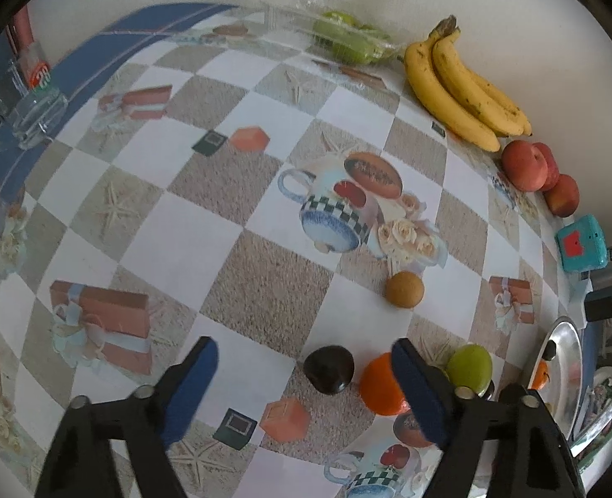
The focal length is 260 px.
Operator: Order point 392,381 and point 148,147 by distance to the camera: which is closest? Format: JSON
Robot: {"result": "point 392,381"}
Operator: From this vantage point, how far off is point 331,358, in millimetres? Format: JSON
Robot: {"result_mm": 130}
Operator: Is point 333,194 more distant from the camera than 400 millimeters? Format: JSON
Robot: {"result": false}
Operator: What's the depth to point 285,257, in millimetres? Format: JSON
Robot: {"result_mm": 165}
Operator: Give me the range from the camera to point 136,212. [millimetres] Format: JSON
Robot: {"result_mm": 152}
